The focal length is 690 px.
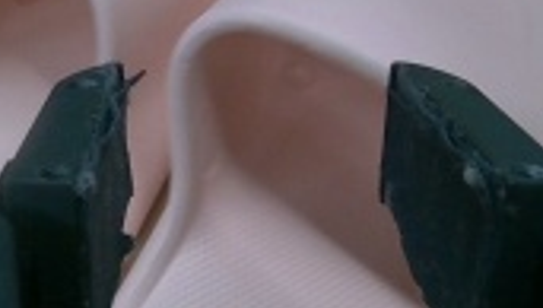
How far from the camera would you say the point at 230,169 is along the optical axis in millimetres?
211

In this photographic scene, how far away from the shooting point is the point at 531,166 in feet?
0.250

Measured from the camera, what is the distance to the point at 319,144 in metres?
0.209

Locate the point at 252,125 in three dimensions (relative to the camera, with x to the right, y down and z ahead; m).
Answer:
(-0.006, -0.009, 0.206)

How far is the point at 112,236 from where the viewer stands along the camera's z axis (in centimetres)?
8.6

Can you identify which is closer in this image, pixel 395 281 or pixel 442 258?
pixel 442 258

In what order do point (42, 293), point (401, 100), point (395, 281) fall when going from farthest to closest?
point (395, 281) → point (401, 100) → point (42, 293)

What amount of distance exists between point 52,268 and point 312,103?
5.51 inches

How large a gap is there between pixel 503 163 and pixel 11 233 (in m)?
0.052

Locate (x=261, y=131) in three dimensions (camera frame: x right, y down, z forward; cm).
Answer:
(-0.3, -0.7, 20.8)

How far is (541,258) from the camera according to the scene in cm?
7.7

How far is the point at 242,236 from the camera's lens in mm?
207

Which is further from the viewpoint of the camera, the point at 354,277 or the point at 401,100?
the point at 354,277

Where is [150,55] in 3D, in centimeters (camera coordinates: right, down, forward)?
(-3.5, -2.9, 19.6)

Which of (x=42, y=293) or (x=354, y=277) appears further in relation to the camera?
(x=354, y=277)

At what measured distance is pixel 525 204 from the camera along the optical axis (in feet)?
0.245

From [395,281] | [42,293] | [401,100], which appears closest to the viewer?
[42,293]

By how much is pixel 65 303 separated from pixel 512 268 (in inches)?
1.91

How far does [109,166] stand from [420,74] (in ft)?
0.149

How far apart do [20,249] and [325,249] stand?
0.137 m

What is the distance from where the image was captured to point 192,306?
199mm

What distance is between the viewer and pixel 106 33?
17.8cm

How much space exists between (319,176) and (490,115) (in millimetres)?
122
